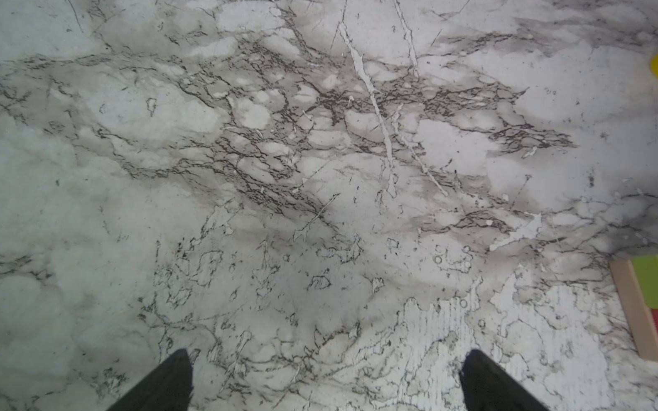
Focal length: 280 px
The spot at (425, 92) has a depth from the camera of 23.3 cm.
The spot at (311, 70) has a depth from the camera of 23.6 cm.
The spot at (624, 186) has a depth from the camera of 21.5 cm.
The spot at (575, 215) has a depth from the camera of 20.8 cm.
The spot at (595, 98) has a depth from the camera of 23.6 cm.
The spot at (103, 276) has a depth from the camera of 18.7 cm.
